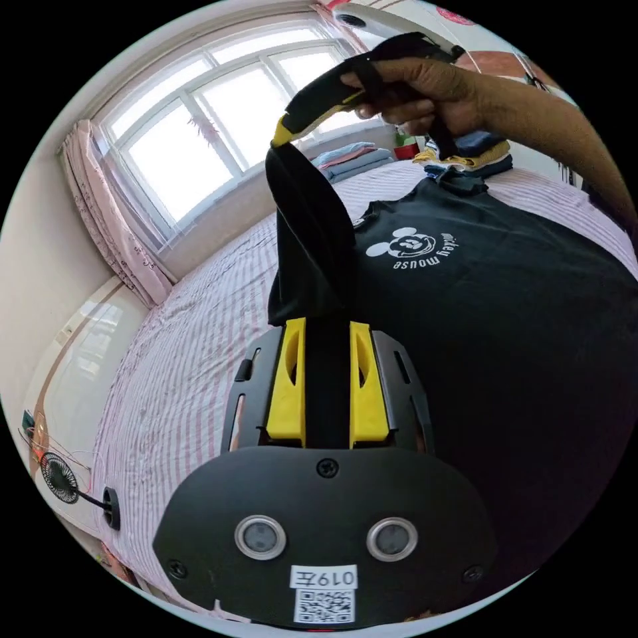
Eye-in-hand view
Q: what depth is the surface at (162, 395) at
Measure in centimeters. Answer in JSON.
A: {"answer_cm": 37.1}
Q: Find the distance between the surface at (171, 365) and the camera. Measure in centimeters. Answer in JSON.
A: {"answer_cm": 45.1}
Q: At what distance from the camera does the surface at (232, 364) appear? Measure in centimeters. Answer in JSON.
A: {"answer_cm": 32.8}
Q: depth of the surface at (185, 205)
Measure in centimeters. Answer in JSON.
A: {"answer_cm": 135.5}
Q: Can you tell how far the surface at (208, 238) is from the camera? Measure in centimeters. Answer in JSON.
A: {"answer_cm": 142.0}
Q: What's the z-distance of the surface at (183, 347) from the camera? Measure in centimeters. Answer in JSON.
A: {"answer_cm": 48.5}
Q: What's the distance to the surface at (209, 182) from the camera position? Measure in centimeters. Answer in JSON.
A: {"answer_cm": 132.4}
